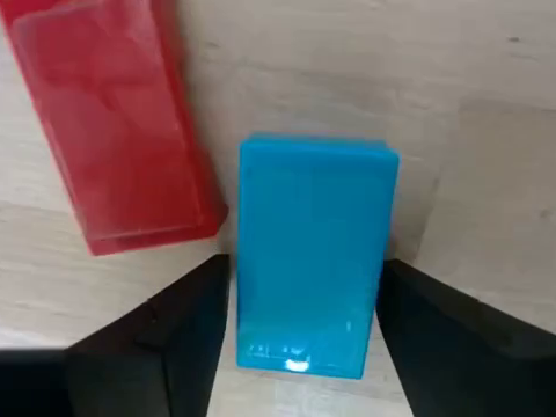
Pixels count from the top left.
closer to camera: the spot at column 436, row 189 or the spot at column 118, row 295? The spot at column 436, row 189.
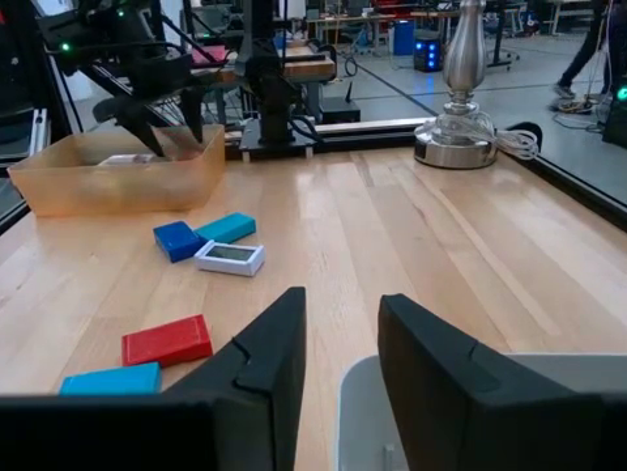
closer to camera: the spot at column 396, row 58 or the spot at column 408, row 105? The spot at column 408, row 105.
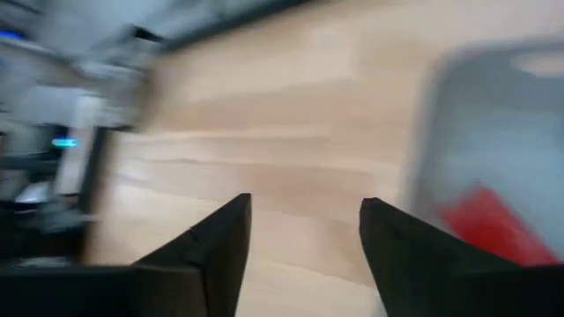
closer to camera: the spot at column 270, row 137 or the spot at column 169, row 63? The spot at column 270, row 137.
